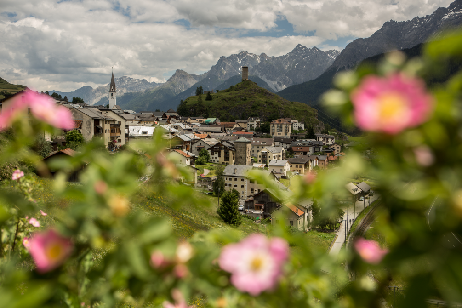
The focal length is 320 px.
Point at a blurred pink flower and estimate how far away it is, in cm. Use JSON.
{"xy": [390, 103], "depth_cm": 19.4}
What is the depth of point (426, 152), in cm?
19.4
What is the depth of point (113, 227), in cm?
19.6
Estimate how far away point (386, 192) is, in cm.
19.5
